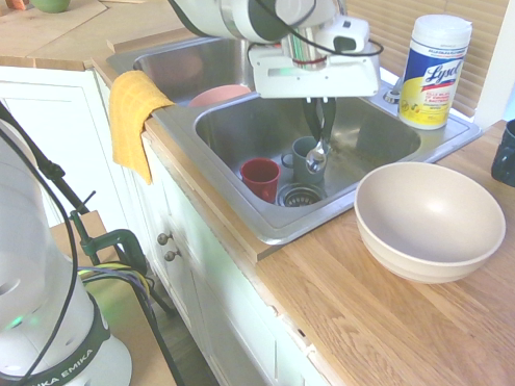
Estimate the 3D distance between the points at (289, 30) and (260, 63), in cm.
15.5
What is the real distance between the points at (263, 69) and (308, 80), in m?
0.073
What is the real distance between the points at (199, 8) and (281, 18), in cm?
11.4
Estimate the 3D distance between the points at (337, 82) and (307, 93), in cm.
5.3
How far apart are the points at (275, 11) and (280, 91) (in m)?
0.206
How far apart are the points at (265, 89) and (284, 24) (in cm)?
19.8
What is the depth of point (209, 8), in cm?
50.4
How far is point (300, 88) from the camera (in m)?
0.649
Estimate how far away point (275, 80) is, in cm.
65.4
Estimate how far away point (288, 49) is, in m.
0.591
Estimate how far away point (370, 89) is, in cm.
61.4
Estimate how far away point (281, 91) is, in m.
0.662
